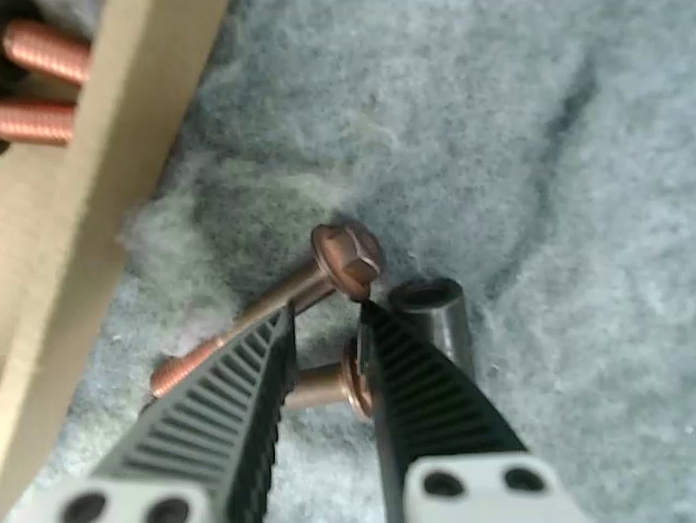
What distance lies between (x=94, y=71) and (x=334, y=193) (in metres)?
0.057

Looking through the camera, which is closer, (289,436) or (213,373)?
(213,373)

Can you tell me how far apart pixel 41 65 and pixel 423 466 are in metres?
0.104

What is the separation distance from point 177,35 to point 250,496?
0.261 ft

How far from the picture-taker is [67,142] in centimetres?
10.7

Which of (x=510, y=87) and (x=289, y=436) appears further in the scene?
(x=289, y=436)

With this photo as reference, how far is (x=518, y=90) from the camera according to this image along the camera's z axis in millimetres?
107

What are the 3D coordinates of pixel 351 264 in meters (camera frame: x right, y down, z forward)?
(0.001, 0.001, 0.113)

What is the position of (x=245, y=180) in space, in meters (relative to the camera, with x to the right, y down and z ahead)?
(-0.024, -0.019, 0.119)

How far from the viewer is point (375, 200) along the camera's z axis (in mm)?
118

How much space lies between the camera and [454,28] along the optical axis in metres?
0.103

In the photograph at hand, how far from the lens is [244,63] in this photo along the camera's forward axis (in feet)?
0.355

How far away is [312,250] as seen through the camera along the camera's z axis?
0.116m

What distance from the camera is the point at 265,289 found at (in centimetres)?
13.0

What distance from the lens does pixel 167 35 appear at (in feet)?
0.271

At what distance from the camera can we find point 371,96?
10.9 cm

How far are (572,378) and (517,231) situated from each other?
4.5cm

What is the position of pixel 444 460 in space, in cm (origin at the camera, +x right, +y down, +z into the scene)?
(1.5, 3.1, 7.6)

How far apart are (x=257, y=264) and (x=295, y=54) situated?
5.1cm

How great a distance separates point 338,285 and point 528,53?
64mm

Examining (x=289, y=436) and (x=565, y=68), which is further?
(x=289, y=436)
